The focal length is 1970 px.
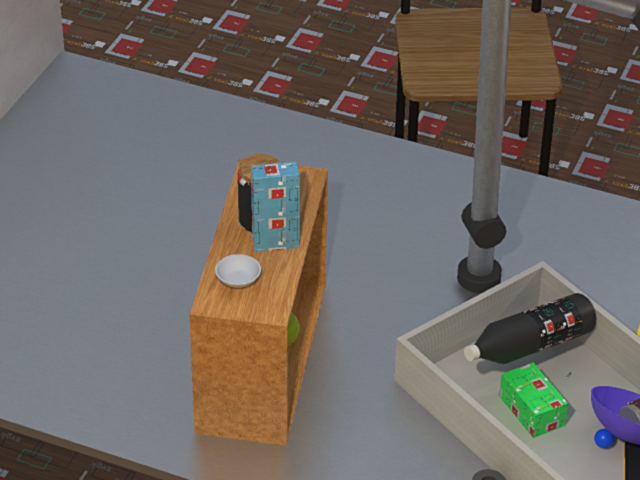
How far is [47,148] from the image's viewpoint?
464.8cm

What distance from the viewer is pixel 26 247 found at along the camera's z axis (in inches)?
172.44

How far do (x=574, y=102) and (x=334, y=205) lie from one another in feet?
6.046

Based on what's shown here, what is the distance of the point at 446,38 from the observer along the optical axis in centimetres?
560.0

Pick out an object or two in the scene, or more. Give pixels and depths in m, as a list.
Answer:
- box (275, 206): 3.812 m
- bottle (534, 330): 3.981 m

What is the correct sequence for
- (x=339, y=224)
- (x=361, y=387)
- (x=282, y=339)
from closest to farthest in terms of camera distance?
1. (x=282, y=339)
2. (x=361, y=387)
3. (x=339, y=224)

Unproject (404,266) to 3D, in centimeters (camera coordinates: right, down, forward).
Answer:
(18.7, 5.9, 434.7)

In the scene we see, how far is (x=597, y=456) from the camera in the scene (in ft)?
12.859

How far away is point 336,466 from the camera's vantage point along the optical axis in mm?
3895

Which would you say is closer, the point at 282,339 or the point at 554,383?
the point at 282,339

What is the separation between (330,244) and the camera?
14.435 feet

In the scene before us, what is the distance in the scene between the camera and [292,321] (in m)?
4.099

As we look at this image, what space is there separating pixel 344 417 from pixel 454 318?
31.0 centimetres

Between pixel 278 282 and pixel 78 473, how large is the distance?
134.6cm

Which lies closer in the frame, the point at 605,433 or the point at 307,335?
the point at 605,433

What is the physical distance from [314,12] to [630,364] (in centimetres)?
272.9

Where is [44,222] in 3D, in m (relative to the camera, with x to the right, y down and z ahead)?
(-0.622, -0.040, 4.445)

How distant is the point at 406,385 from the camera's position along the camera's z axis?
4045mm
